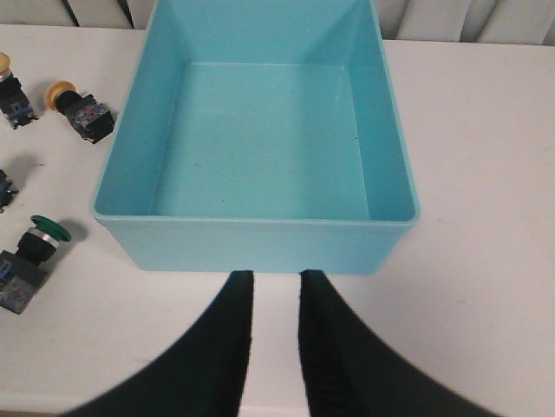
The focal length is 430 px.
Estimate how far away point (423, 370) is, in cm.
34.5
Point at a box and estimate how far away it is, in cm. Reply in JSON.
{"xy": [257, 158], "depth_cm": 46.0}
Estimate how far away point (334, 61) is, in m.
0.545
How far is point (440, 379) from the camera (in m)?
0.342
